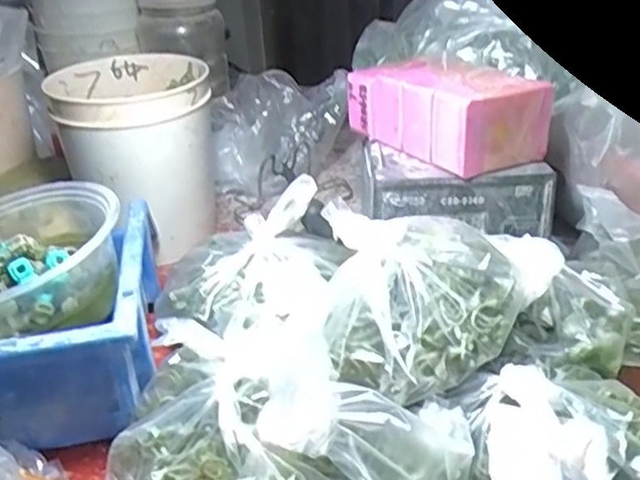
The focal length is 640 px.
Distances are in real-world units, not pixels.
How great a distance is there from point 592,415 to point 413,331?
0.282ft

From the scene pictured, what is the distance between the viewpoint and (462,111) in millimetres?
372

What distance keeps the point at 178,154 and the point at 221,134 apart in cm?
11.4

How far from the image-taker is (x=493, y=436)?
0.945 ft

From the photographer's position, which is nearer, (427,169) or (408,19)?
(427,169)

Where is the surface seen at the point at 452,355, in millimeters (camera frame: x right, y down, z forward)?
(61, 53, 295)

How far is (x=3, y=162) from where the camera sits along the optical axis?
0.590m

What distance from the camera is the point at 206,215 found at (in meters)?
0.505

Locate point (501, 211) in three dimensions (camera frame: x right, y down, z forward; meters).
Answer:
(0.115, -0.018, 0.405)

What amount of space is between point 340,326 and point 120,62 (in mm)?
323

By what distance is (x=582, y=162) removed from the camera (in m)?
0.413

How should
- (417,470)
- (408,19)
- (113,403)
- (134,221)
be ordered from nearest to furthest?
(417,470), (113,403), (134,221), (408,19)

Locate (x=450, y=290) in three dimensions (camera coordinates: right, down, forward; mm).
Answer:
(64, 25, 314)

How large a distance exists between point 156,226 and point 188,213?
3.3 cm

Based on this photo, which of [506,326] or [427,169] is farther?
[427,169]

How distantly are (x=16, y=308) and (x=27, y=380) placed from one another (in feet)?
0.121

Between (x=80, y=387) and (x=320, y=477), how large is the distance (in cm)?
13.5

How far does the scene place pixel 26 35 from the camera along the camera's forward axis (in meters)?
0.582

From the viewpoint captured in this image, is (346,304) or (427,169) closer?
(346,304)

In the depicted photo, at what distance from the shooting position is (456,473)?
0.918 feet

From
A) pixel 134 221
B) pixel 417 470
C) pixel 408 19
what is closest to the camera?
pixel 417 470

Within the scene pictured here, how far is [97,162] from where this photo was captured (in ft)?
1.430

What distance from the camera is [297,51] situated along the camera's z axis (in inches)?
53.33
